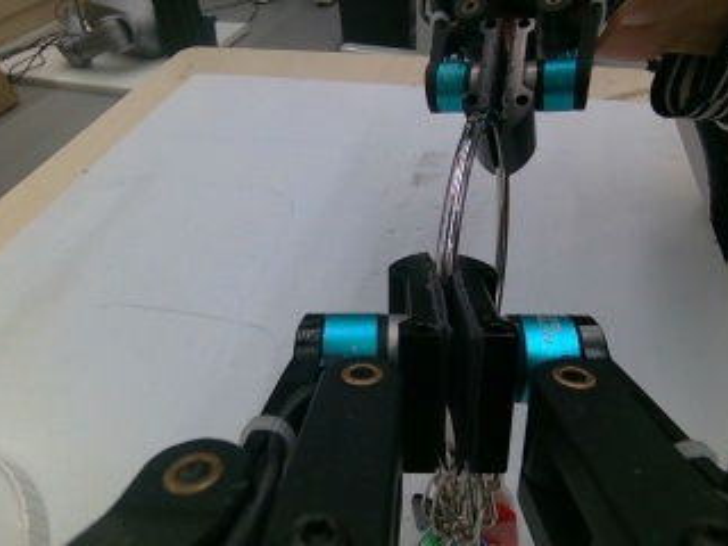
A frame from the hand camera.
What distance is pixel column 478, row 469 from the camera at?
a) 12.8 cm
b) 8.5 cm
b

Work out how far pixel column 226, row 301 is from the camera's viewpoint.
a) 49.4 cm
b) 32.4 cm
b

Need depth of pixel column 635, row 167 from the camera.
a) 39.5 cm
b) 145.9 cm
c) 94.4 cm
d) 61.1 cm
a

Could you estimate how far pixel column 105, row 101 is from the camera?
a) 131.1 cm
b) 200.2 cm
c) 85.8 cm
b

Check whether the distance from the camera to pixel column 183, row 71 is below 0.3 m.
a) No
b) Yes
a

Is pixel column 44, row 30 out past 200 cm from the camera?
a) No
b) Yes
b

